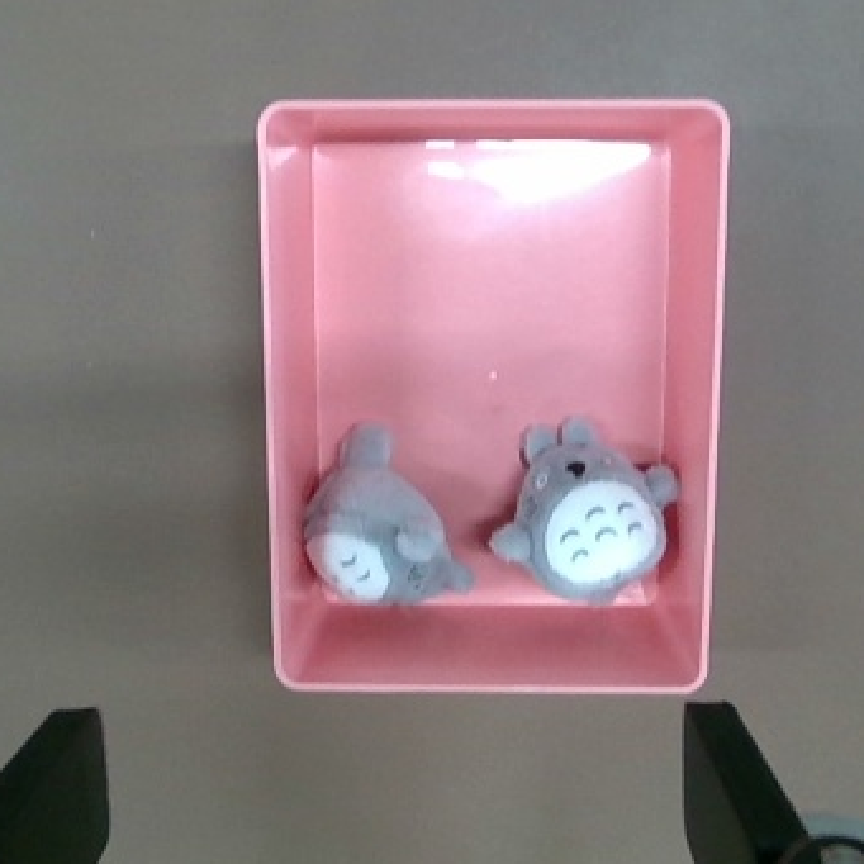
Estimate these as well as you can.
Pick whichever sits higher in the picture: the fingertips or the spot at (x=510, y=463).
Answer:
The spot at (x=510, y=463) is higher in the picture.
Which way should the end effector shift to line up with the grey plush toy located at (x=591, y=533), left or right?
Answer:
I'd say right.
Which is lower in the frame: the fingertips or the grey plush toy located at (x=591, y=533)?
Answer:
The fingertips are lower in the frame.
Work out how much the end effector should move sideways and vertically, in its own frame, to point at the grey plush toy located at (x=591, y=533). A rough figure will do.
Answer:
The alignment correction needed for the grey plush toy located at (x=591, y=533) in the end effector's frame is 9 cm to the right and 8 cm down.
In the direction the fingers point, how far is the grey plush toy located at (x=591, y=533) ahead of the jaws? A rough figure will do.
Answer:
The grey plush toy located at (x=591, y=533) is 39 cm ahead.
